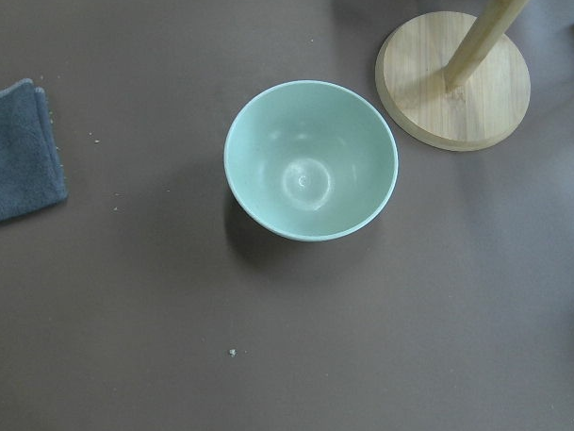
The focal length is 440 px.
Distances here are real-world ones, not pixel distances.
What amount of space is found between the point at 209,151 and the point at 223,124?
0.096ft

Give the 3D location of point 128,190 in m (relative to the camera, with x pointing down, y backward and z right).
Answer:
(-0.022, -0.378, -0.138)

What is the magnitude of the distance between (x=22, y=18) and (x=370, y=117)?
355 millimetres

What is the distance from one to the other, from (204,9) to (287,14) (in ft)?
0.277

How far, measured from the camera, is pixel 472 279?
37.1 cm

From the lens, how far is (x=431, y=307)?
36.2 cm

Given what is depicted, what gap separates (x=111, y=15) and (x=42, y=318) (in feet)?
0.962

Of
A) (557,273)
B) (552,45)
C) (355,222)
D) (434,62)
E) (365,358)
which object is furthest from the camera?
(552,45)

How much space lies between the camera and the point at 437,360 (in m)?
0.350

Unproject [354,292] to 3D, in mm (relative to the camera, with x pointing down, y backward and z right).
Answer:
(64, -363, 56)

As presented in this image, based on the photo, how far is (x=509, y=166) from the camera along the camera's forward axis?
0.403 metres

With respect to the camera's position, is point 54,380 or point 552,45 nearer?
point 54,380

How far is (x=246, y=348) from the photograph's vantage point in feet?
1.133

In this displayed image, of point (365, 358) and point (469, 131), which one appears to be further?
point (469, 131)

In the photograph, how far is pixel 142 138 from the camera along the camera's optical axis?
39.3 centimetres

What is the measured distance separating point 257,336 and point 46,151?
23.5 cm

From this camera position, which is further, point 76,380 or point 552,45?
point 552,45

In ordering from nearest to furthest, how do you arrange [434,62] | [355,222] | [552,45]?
[355,222] → [434,62] → [552,45]

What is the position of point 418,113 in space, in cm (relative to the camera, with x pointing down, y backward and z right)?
(-9.4, -40.1, 12.1)

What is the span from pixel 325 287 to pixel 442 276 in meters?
0.100

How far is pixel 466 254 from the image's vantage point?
1.236 ft

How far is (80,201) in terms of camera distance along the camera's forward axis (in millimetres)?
373

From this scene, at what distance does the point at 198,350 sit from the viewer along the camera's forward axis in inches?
13.51
